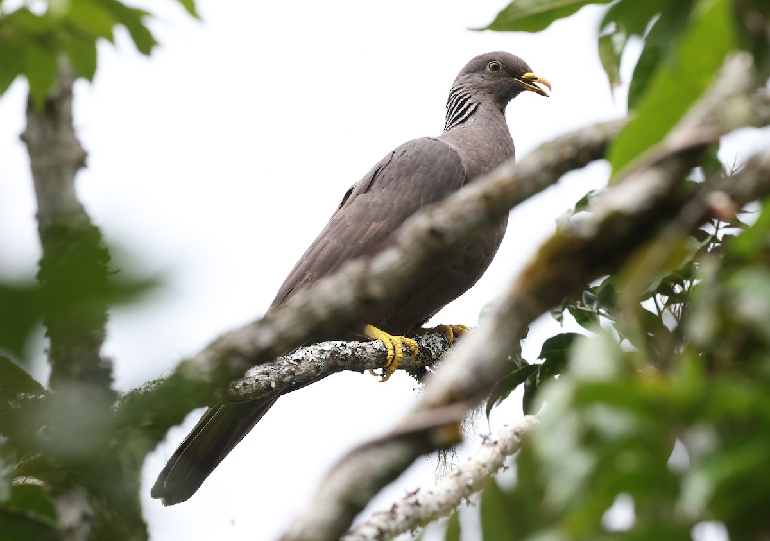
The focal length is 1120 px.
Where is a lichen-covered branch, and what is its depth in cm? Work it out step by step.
Location: (366, 278)
Edge pixels: (128, 421), (620, 120)
Size in the image = √((620 - 128)² + (421 - 120)²) = 577 px
Physical size ≈ 34.0 cm
Depth = focal length × physical size / size in the image = 1120 × 34.0 / 577 = 66.0 cm
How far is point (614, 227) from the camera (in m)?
0.62
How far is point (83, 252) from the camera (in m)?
0.54
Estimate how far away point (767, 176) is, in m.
0.60
